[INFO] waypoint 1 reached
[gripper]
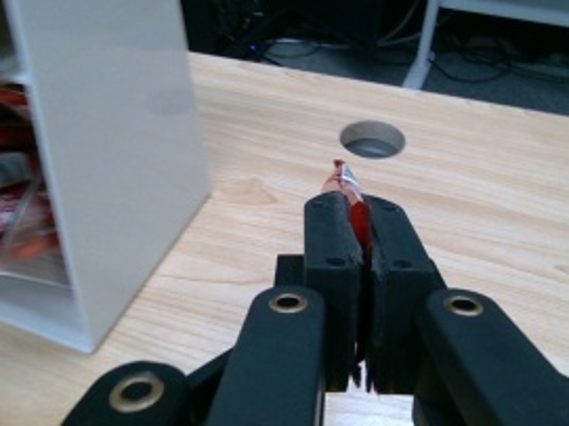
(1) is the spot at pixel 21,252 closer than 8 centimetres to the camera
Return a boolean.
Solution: false
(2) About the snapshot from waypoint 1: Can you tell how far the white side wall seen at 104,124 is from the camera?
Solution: Close to 19.4 centimetres.
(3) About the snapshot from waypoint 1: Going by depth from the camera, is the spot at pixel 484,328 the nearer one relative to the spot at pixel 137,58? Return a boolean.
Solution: true
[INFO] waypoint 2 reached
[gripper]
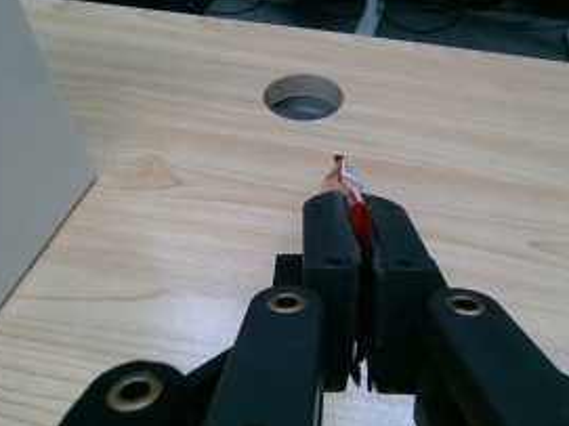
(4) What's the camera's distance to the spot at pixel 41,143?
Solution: The spot at pixel 41,143 sits about 19.7 centimetres away.
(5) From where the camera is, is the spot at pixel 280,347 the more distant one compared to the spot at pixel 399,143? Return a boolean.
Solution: false
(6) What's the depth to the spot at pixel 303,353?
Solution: Looks like 6.2 centimetres.
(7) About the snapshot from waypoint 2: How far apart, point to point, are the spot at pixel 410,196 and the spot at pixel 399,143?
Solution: ~4.1 centimetres
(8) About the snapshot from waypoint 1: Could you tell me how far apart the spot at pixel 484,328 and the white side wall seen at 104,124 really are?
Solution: I get 17.4 centimetres.
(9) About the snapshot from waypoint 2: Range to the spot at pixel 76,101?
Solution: It's about 28.5 centimetres away.
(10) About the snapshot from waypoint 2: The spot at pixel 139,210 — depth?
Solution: The depth is 22.5 centimetres.
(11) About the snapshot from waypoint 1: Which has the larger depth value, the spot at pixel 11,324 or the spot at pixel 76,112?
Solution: I'd go with the spot at pixel 11,324.
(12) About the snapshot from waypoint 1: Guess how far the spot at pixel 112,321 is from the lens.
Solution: The depth is 23.2 centimetres.
